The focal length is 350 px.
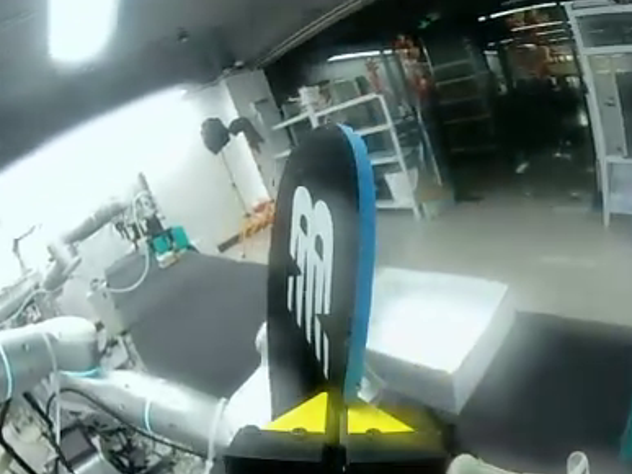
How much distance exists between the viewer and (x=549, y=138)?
11.315ft

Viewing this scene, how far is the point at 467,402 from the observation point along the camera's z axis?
514 millimetres

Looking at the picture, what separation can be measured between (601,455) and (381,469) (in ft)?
1.703

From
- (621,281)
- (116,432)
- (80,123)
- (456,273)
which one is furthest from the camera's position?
(80,123)

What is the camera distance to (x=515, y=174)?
3.850 meters

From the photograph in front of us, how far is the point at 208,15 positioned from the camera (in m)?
3.730

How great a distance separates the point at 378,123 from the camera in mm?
3915

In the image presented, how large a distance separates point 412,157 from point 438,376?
3317 mm

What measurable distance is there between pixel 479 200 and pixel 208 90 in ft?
13.081

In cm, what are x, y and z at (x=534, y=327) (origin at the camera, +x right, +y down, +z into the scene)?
(46.0, 18.4, 60.3)

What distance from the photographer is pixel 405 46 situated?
119.83 inches

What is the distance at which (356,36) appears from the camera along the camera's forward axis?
14.192ft

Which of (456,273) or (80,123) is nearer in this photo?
(456,273)

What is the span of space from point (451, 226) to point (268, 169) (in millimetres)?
2973

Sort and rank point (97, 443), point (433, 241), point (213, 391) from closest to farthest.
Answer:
point (213, 391) < point (97, 443) < point (433, 241)

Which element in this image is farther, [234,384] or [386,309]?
[234,384]

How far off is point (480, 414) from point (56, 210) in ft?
15.074

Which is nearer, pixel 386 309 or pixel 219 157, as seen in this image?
pixel 386 309

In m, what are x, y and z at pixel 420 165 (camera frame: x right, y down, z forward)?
(1.102, -0.773, 3.520)

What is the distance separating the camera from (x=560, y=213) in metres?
2.558

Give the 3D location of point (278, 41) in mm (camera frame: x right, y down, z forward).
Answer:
(-574, -2786, 4345)

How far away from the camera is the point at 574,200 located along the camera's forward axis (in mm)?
2667

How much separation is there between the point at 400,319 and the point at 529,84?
4125 millimetres
